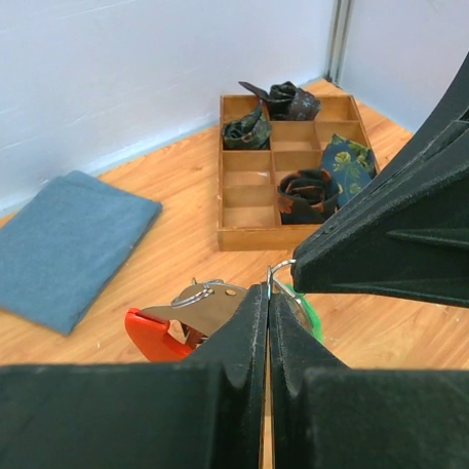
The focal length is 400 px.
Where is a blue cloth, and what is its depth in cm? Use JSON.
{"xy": [45, 266], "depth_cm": 54.9}
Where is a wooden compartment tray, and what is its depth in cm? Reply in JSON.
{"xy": [250, 174], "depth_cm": 69.1}
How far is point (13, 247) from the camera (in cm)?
56.5
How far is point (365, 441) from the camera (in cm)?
3.1
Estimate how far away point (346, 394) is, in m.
0.033
